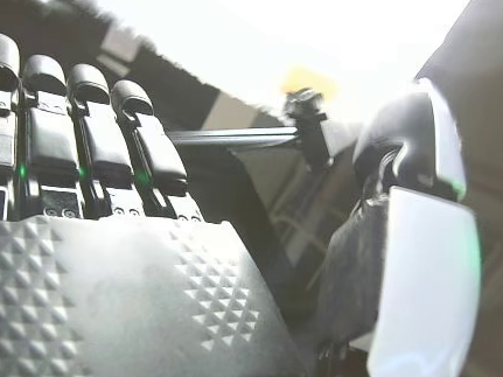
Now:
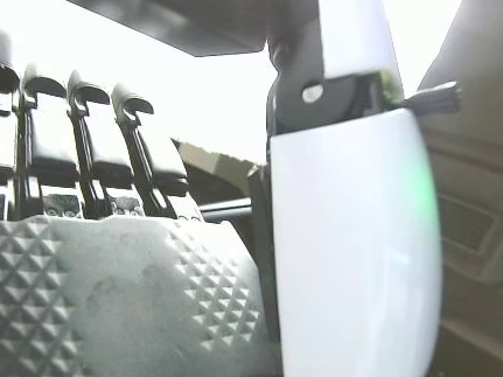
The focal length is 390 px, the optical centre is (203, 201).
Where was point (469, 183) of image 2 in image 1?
[476, 207]
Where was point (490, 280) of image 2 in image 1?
[485, 307]
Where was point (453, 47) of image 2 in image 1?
[477, 72]
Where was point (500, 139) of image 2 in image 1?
out of view
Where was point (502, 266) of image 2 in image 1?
[499, 295]
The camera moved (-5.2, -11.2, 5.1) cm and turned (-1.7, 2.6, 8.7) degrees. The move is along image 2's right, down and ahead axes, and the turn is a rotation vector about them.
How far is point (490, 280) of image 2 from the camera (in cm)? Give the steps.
Same point in image 1: (485, 307)
Lens distortion: too large to triangulate
Estimated depth ~ 158.7 cm
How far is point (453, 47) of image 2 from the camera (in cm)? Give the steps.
Same point in image 1: (477, 72)
Lens distortion: too large to triangulate
Estimated depth ~ 154.4 cm
